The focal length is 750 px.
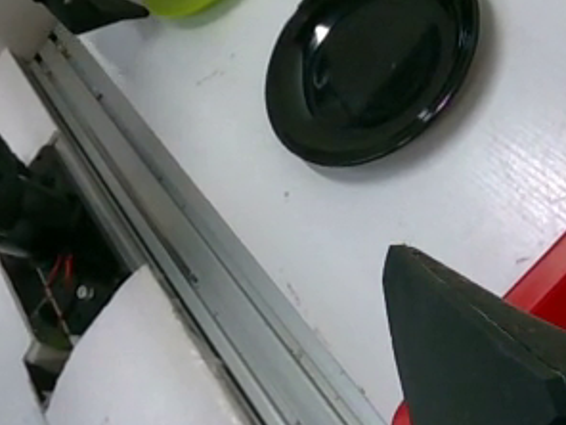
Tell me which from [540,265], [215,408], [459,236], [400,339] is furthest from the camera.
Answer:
[215,408]

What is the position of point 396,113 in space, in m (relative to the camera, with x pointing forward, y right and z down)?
(0.443, 0.065, -0.057)

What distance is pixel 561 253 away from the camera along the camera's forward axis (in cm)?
29.3

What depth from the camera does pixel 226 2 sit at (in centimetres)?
59.4

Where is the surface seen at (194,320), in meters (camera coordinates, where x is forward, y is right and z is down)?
(0.517, -0.062, 0.074)

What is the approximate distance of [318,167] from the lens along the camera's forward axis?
1.587 feet

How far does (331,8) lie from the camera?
501mm

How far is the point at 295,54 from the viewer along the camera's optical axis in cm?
50.5

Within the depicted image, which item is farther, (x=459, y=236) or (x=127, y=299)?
(x=127, y=299)

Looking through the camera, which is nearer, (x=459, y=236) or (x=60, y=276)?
(x=459, y=236)

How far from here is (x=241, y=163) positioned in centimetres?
52.8

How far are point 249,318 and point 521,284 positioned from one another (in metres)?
0.22

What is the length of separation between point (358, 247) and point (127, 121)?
0.907 feet

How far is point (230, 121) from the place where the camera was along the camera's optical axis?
21.62 inches

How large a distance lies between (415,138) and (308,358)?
0.14 m

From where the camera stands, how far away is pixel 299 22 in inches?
19.92

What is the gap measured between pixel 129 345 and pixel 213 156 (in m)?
0.15

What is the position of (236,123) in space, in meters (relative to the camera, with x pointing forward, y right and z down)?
(0.544, -0.035, -0.065)

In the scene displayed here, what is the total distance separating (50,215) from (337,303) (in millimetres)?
259

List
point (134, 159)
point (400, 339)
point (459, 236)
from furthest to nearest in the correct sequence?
point (134, 159) → point (459, 236) → point (400, 339)

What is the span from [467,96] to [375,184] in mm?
72

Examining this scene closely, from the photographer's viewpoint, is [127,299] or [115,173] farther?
[115,173]

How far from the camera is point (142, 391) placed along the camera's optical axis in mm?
505
